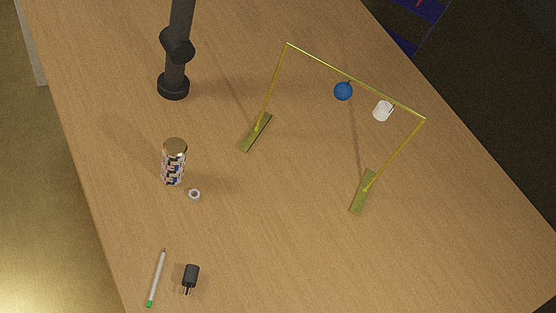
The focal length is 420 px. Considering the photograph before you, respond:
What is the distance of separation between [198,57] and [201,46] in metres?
0.050

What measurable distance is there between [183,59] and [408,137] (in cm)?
57.4

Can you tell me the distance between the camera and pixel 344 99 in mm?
934

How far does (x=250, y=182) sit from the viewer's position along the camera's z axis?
42.43 inches

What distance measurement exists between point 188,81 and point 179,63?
4.53 inches

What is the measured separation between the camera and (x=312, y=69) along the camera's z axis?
1.388m

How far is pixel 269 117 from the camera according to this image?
47.40 inches

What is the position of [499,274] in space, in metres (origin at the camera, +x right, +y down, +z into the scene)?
(0.586, 0.312, 1.119)

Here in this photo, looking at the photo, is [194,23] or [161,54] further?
[194,23]

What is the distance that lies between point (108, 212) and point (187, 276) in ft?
0.768

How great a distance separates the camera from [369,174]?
1180 mm

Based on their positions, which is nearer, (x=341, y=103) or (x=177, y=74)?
(x=177, y=74)

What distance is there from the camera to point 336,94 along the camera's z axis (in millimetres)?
934

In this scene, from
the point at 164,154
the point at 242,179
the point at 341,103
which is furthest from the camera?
the point at 341,103

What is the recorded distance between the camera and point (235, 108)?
47.44 inches

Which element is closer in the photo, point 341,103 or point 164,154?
point 164,154

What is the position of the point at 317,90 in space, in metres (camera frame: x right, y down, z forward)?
(0.125, -0.207, 1.335)

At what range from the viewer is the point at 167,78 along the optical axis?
1120 millimetres

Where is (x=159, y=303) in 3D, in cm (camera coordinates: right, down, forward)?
(-24.0, 29.9, 85.7)

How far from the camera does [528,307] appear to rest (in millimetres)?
1085

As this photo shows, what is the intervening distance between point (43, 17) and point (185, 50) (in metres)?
0.498

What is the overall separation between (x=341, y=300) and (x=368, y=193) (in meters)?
0.307

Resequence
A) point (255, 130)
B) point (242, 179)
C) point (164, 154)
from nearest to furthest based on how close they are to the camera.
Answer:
point (164, 154) → point (242, 179) → point (255, 130)
